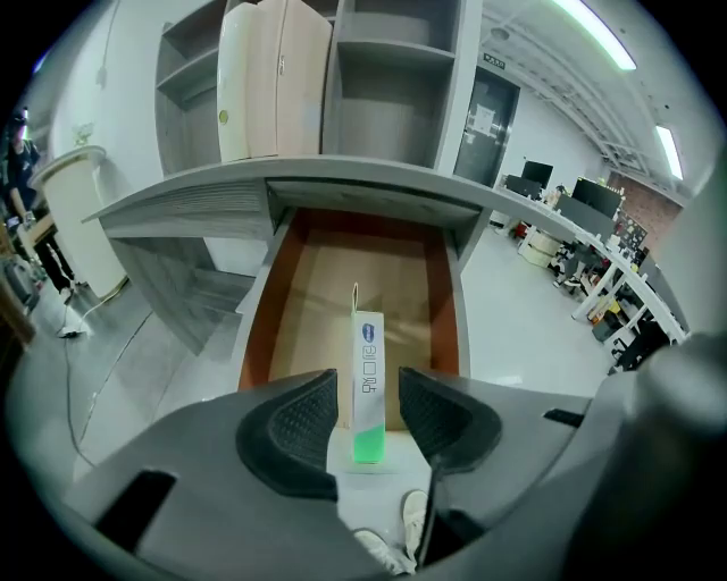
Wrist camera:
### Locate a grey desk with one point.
(x=215, y=194)

